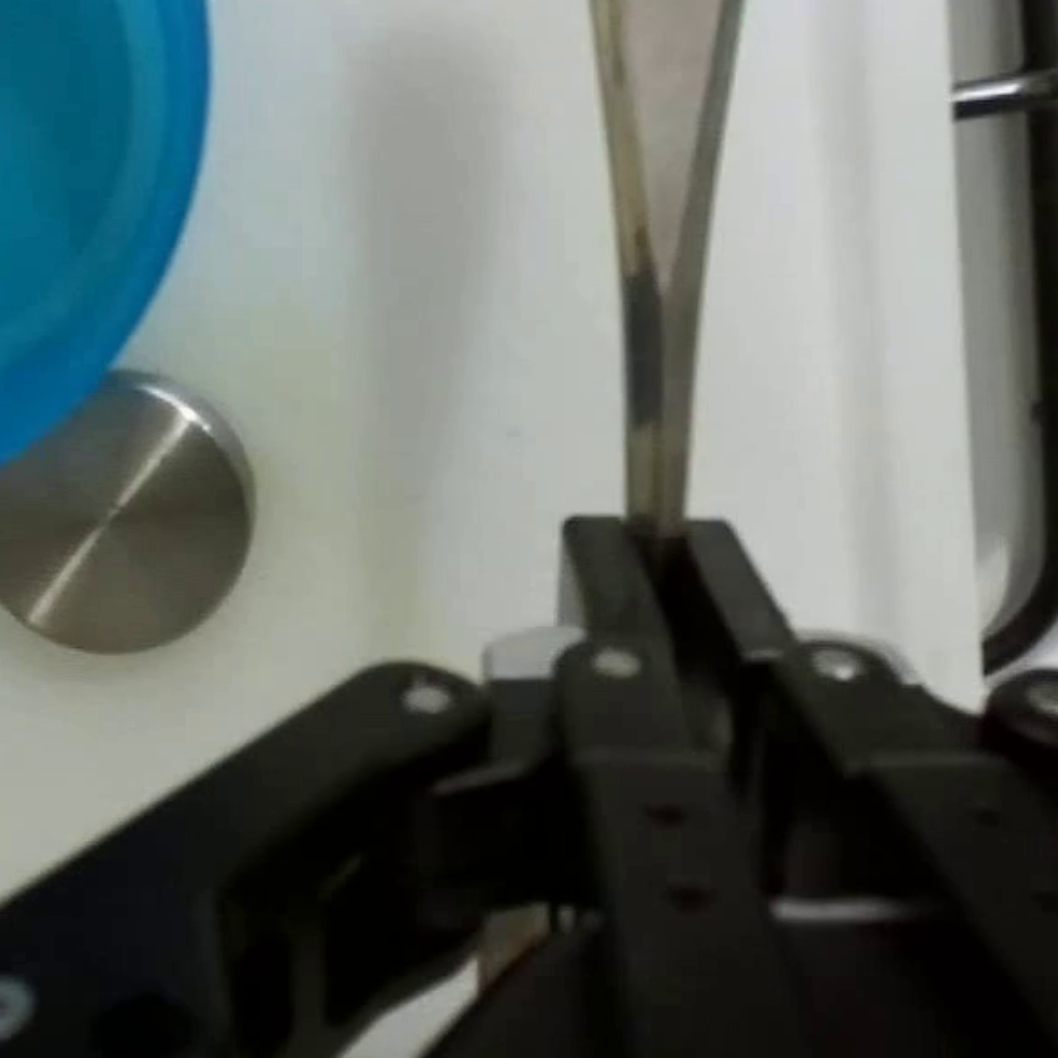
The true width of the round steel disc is 0.045 m.
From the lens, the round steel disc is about 0.210 m away.
